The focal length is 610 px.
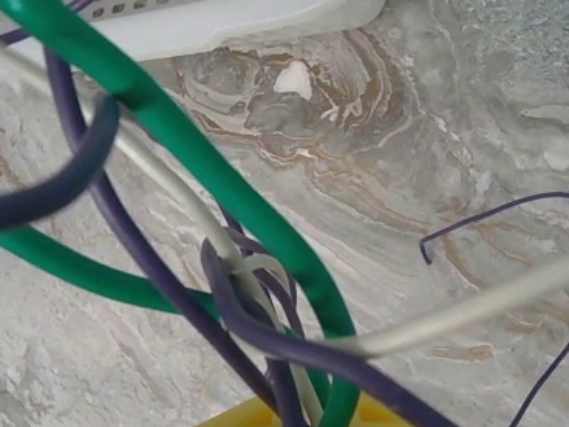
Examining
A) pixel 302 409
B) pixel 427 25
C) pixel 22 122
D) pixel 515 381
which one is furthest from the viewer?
pixel 22 122

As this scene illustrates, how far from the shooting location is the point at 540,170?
241 millimetres

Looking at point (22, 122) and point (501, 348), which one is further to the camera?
point (22, 122)

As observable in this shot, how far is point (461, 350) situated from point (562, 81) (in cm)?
11.8

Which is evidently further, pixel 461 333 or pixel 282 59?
pixel 282 59

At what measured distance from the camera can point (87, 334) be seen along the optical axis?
34.1 cm

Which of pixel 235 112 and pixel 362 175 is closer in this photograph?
pixel 362 175

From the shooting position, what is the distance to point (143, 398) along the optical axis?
0.320 metres

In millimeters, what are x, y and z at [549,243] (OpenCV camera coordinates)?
(106, 12, 237)

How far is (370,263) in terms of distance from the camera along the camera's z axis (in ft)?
0.887

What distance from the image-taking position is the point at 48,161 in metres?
0.367

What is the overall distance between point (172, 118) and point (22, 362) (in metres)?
0.341

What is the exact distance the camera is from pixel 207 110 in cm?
31.7

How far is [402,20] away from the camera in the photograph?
273mm

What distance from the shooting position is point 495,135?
250 millimetres

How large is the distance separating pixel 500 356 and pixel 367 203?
86 millimetres

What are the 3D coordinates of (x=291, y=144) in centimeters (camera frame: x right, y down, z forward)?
(0.4, -3.4, 29.3)

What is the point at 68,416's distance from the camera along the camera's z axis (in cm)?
34.2

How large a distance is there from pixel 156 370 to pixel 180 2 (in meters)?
0.195

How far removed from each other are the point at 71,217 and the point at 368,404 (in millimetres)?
302

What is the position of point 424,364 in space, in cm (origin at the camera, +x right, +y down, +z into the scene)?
(5.9, 6.4, 25.6)

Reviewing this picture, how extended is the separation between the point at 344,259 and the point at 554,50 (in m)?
0.126

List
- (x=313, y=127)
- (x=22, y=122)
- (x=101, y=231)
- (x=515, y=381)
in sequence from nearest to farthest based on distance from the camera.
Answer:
(x=515, y=381)
(x=313, y=127)
(x=101, y=231)
(x=22, y=122)
